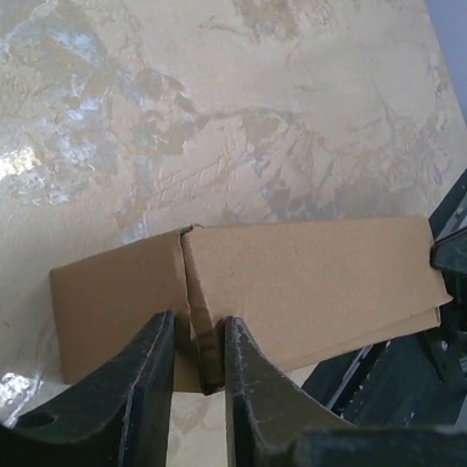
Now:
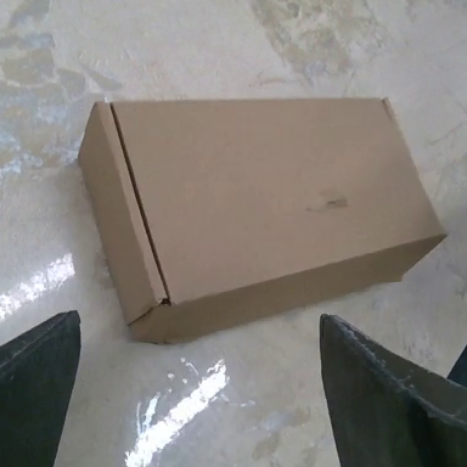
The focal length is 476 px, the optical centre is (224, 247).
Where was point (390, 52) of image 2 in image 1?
[333, 33]
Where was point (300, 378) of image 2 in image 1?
hidden
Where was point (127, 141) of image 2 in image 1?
moved
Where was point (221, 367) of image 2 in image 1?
hidden
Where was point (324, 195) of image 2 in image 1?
moved
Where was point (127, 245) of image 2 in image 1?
moved
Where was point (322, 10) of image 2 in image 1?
out of view
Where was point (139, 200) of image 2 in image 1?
moved
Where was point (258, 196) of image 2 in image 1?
moved
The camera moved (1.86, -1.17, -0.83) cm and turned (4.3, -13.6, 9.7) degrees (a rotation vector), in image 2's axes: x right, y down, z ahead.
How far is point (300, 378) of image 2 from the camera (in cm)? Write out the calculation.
In image 1: hidden, so can't triangulate
Estimated depth ≈ 26.2 cm
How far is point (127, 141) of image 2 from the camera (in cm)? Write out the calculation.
In image 1: it moved, so can't triangulate
Estimated depth ≈ 19.9 cm
